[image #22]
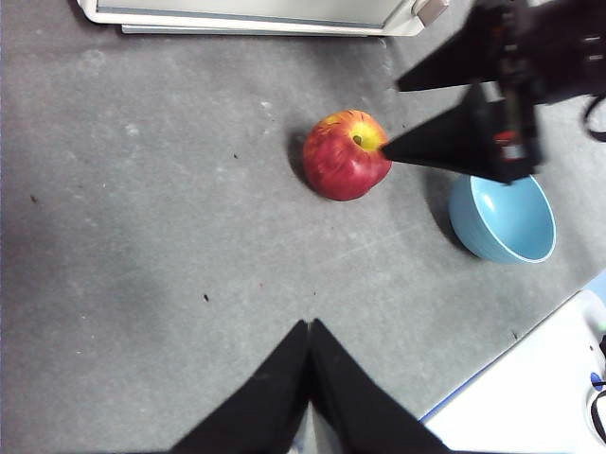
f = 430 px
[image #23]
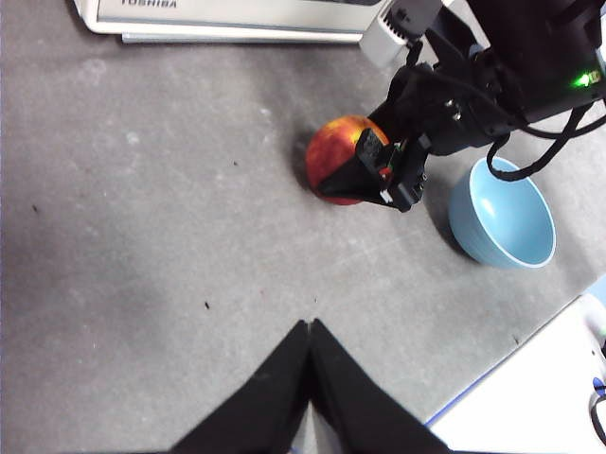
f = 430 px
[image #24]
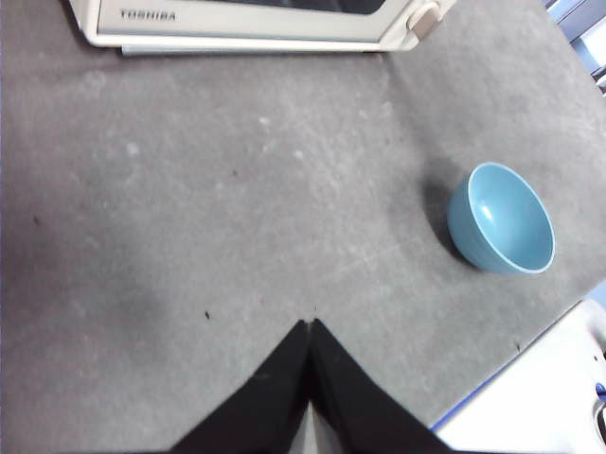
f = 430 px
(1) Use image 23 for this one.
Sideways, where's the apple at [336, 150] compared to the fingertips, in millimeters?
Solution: Right by 21 mm.
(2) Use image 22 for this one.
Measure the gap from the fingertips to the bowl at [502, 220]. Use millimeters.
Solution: About 428 mm.
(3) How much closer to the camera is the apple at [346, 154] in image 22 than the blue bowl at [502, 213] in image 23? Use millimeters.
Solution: 142 mm.
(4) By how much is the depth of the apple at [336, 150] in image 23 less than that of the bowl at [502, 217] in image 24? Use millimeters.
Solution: 141 mm.
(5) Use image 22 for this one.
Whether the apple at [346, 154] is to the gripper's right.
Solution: Yes.
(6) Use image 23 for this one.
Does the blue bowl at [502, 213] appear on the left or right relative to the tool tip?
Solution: Right.
